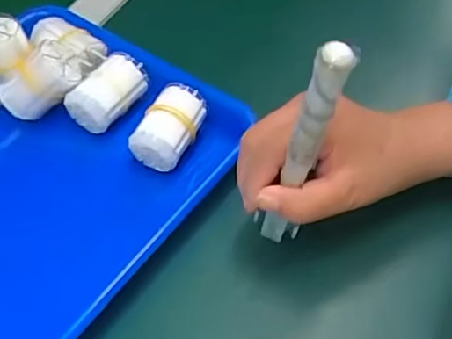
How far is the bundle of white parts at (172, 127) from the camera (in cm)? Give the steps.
Opposite edges: (195, 89), (143, 165)
Physical size across the line of sight ≈ 6.9 cm
Size in pixels = √((195 - 143)² + (165 - 89)²) = 92 px
Focal length ≈ 590 px
Distance from the camera = focal length · physical size / size in pixels = 590 · 6.9 / 92 = 44.2 cm
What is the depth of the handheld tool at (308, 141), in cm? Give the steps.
Opposite edges: (343, 42), (272, 241)
Physical size across the line of sight ≈ 11.8 cm
Size in pixels = √((343 - 272)² + (241 - 42)²) = 211 px
Distance from the camera = focal length · physical size / size in pixels = 590 · 11.8 / 211 = 33.0 cm
